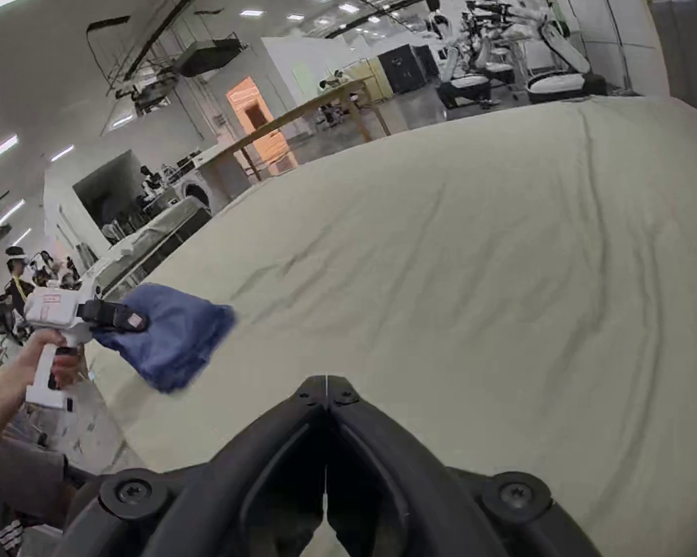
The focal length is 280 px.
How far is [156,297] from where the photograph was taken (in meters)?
0.389

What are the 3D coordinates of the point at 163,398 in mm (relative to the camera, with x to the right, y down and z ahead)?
(-262, 179, 320)

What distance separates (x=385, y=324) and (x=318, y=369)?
8.2 cm

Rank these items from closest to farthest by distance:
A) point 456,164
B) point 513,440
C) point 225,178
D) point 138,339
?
point 513,440, point 138,339, point 456,164, point 225,178

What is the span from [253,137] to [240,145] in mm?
156

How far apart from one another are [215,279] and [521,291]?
1.875 feet

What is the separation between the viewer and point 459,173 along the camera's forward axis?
1.603ft

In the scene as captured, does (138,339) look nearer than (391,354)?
No

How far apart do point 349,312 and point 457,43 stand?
379.3 centimetres

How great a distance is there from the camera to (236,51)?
5.217m

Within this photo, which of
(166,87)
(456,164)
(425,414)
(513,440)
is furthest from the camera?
(166,87)

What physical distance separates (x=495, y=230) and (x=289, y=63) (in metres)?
7.996

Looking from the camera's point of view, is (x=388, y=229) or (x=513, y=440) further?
(x=388, y=229)

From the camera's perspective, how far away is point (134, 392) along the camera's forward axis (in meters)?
0.355

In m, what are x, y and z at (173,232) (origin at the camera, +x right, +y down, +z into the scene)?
(-1.299, -0.329, 1.776)

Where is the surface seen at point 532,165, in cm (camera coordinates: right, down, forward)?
(33.1, -19.3, 40.1)

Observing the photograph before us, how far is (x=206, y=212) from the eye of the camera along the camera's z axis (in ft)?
6.749

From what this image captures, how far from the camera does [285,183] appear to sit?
1.054 m

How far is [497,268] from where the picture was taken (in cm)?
27.3

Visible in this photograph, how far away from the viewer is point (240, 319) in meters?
0.402

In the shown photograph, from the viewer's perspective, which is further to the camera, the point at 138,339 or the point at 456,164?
the point at 456,164

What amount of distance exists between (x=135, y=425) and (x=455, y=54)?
409.4 cm

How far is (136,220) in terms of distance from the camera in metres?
5.553
